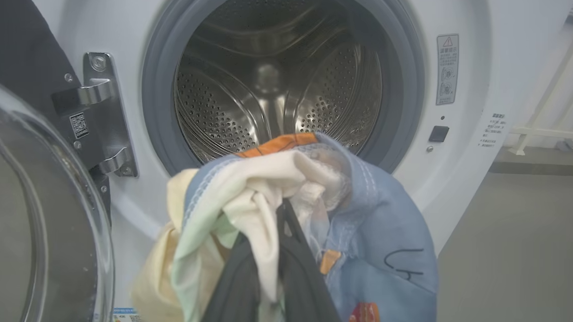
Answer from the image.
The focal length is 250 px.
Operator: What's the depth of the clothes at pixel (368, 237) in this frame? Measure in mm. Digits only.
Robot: 110
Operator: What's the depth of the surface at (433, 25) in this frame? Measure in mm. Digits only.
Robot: 264
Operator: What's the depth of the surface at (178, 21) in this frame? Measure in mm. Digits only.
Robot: 231
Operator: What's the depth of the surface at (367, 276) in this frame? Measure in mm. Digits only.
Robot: 113
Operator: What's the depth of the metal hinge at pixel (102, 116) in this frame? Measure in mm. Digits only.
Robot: 248
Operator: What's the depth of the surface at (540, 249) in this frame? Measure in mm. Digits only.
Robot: 830
